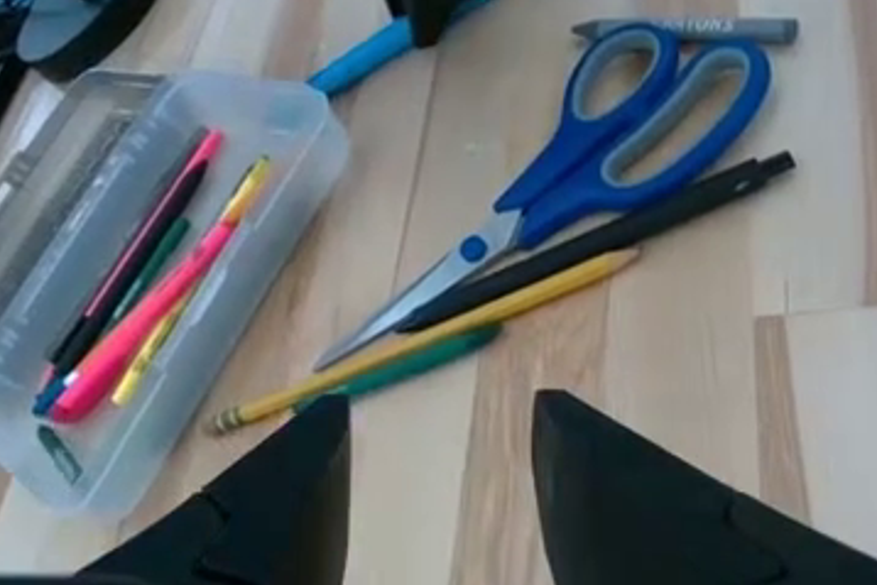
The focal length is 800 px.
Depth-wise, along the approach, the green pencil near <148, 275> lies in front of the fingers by 29.2 cm.
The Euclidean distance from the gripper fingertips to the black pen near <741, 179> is 18.3 cm.
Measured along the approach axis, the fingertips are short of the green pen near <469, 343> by 16.3 cm.
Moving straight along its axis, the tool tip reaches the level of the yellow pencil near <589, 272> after 15.7 cm.
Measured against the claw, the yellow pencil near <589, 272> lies right.
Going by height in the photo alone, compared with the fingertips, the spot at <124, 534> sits lower.
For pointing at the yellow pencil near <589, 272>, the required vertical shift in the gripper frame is down.
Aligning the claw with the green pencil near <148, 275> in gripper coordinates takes 12.8 cm to the left and 7.5 cm down.
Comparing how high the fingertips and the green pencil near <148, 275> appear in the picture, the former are lower.
